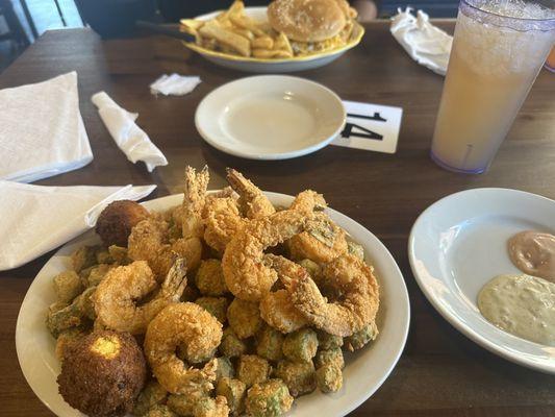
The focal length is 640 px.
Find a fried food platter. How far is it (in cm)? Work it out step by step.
Pixel: (273, 60)
Edges: (183, 44), (354, 46)
Span in the image = sqrt((354 - 183)^2 + (46 - 44)^2) = 171 px
Actual span ≈ 23.4 cm
Distance = focal length * actual span / span in the image = 640 * 23.4 / 171 = 87.6 cm
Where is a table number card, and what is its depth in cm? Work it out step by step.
Pixel: (370, 127)
Edges: (344, 127), (400, 126)
Span in the image = sqrt((400 - 344)^2 + (127 - 126)^2) = 56 px
Actual span ≈ 7.0 cm
Distance = focal length * actual span / span in the image = 640 * 7.0 / 56 = 80.0 cm
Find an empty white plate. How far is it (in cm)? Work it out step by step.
Pixel: (270, 117)
Edges: (195, 119), (345, 115)
Span in the image = sqrt((345 - 195)^2 + (119 - 115)^2) = 150 px
Actual span ≈ 18.7 cm
Distance = focal length * actual span / span in the image = 640 * 18.7 / 150 = 79.8 cm
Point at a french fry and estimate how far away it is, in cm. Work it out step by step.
Pixel: (226, 38)
Edges: (202, 26), (250, 50)
Span in the image = sqrt((250 - 202)^2 + (50 - 26)^2) = 54 px
Actual span ≈ 7.4 cm
Distance = focal length * actual span / span in the image = 640 * 7.4 / 54 = 87.7 cm
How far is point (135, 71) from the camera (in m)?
0.913
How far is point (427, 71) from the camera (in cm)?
90.1
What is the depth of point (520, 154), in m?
0.754
